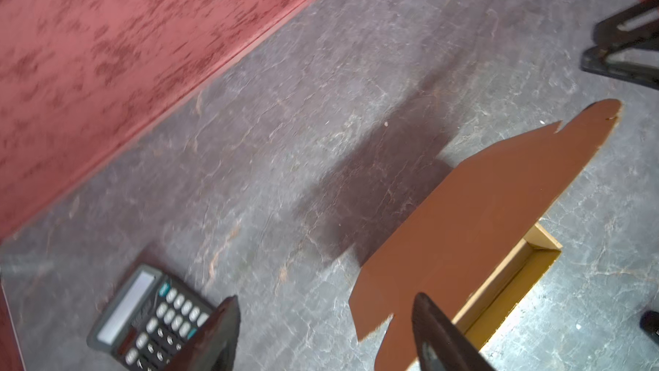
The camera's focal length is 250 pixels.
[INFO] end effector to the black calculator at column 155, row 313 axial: 0.169 m.
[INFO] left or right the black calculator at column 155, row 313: Left.
